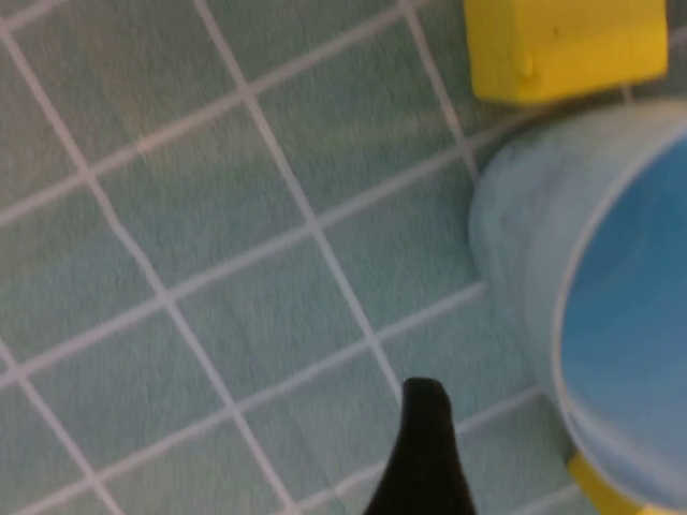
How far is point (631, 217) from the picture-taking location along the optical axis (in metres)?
0.202

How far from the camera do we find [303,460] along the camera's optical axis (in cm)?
21.1

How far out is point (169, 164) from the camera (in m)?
0.185

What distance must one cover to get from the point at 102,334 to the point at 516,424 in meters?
0.134

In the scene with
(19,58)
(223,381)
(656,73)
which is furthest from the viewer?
(223,381)

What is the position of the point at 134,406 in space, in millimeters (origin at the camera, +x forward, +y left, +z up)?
(201, 64, -43)

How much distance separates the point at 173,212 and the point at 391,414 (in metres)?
0.093

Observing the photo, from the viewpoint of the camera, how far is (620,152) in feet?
0.409

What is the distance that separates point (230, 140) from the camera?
0.607ft

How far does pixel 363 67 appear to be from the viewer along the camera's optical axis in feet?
0.603

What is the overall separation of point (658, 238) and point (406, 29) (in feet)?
0.326

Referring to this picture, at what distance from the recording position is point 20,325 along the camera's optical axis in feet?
0.630

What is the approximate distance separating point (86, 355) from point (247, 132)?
0.269ft

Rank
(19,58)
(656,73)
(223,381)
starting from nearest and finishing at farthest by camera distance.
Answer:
(656,73)
(19,58)
(223,381)

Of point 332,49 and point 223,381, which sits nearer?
point 332,49

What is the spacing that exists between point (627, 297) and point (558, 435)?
0.051m

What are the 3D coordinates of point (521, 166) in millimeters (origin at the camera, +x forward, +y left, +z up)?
(164, -44, 25)

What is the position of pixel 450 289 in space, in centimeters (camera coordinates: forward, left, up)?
(20.3, -3.2, -0.7)

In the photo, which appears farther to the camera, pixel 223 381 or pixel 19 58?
pixel 223 381

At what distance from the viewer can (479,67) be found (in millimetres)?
176

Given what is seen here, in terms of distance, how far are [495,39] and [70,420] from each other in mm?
163

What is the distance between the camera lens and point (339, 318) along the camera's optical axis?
20.1cm

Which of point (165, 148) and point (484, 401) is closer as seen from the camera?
point (165, 148)
